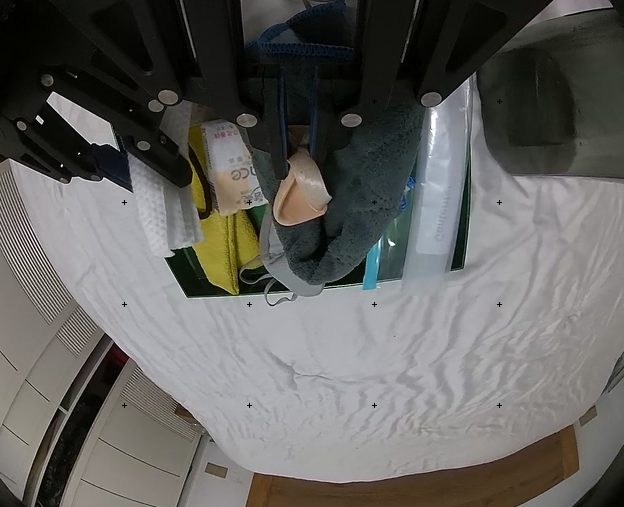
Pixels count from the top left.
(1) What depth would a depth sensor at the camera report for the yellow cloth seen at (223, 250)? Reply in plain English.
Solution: Approximately 22.5 cm.
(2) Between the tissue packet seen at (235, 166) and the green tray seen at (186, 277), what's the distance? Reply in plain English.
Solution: Best guess: 16.4 cm.
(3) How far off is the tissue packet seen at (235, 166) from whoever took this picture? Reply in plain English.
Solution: Close to 17.2 cm.
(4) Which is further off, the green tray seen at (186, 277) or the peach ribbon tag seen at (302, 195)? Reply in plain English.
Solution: The green tray is the more distant one.
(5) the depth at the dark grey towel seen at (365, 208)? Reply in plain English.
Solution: Approximately 12.0 cm.
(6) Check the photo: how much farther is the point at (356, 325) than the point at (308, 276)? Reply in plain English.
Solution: 15.0 cm farther.
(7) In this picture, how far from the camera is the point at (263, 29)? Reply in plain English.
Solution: I'd say 13.9 cm.
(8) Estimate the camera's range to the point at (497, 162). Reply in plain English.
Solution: Somewhere near 17.6 cm.
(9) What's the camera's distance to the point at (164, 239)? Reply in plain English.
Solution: I'd estimate 13.1 cm.
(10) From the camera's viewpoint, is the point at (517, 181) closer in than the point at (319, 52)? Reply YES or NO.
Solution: NO
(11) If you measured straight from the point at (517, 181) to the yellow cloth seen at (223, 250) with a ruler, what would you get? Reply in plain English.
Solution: About 28.5 cm apart.
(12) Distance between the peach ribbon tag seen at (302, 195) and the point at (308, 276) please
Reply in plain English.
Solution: That's roughly 5.0 cm.
